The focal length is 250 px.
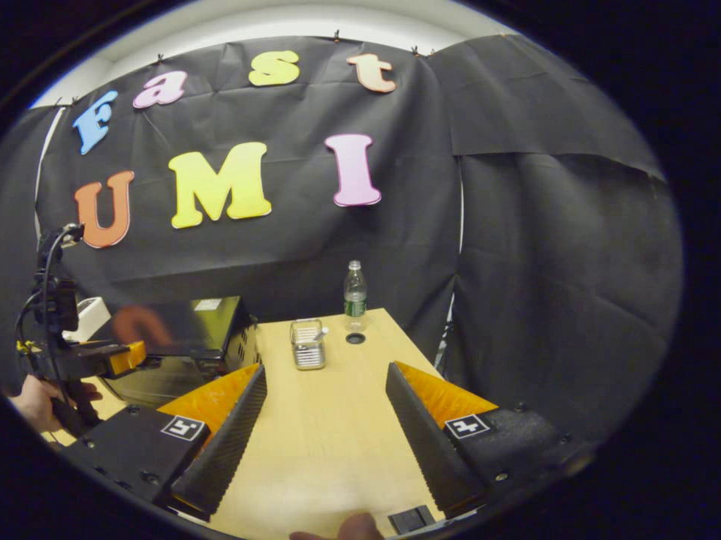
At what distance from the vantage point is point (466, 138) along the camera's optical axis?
0.76 metres

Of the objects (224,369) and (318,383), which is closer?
(224,369)

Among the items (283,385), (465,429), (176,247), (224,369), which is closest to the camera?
(465,429)

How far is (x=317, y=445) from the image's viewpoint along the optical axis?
29.7 centimetres

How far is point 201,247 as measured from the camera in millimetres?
649

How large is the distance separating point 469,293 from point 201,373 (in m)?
0.94

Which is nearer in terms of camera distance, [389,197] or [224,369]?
[224,369]

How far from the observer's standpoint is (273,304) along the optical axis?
76.4cm

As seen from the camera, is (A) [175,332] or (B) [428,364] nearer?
(A) [175,332]

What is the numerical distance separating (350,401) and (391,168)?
0.80 meters

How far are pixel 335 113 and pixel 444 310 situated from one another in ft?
3.28

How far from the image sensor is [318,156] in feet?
2.30

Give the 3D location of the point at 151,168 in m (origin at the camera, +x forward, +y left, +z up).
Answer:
(0.504, 0.682, 0.411)

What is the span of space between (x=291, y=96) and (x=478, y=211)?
2.734ft

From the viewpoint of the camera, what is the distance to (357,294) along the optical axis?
622 mm

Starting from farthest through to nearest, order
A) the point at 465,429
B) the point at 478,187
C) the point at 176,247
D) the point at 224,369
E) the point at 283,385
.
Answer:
the point at 478,187 > the point at 176,247 > the point at 283,385 > the point at 224,369 > the point at 465,429

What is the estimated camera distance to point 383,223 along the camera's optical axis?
2.686 ft

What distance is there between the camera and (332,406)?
0.39 metres

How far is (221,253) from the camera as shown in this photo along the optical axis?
67.4cm

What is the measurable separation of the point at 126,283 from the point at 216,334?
645 mm

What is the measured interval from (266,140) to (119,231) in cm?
63.7

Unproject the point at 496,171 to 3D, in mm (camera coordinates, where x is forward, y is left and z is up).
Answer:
(686, -503, 394)

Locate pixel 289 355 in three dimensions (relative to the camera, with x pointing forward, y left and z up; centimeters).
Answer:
(53.6, 16.8, -24.0)
